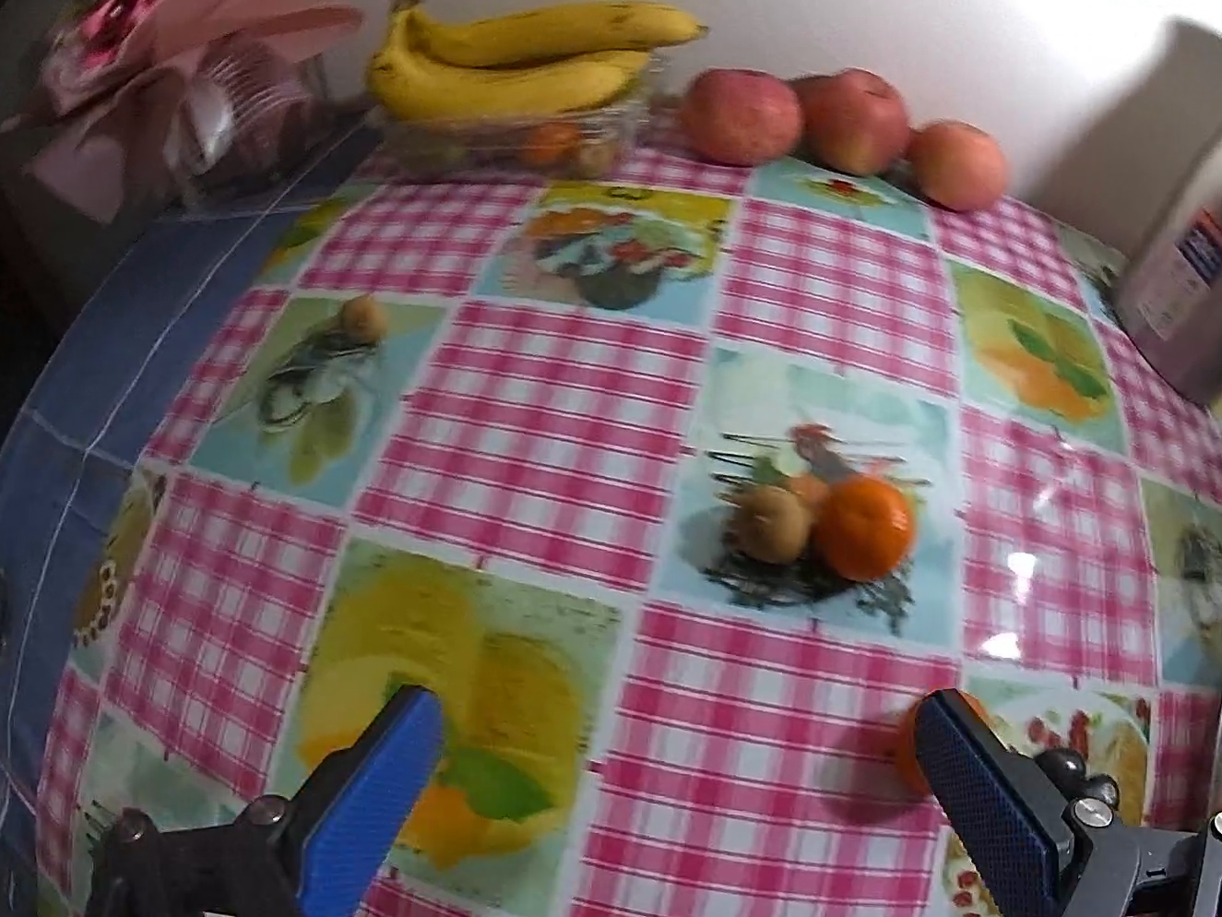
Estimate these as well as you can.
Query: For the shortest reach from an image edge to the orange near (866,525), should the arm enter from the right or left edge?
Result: Right
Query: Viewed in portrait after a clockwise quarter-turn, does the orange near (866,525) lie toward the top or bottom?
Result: Bottom
